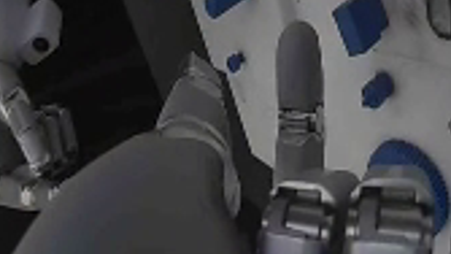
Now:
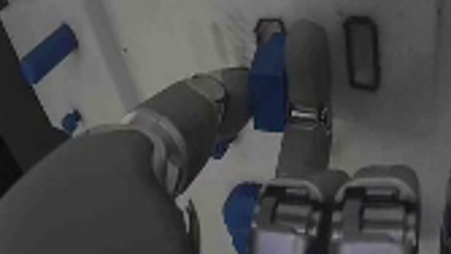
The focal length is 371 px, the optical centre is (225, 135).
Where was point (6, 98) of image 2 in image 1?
[168, 42]
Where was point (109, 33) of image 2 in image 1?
out of view
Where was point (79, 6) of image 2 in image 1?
out of view
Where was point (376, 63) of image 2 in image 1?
out of view
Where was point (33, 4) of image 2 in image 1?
out of view
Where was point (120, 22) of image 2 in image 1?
out of view
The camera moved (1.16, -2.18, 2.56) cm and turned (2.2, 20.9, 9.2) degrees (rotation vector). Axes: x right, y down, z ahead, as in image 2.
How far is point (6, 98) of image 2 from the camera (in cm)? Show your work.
In image 1: (168, 42)
Lens distortion: too large to triangulate
Depth by eye ≈ 50.7 cm
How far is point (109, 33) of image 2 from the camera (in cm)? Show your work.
In image 1: out of view, so can't triangulate
Depth by eye ≈ 22.1 cm
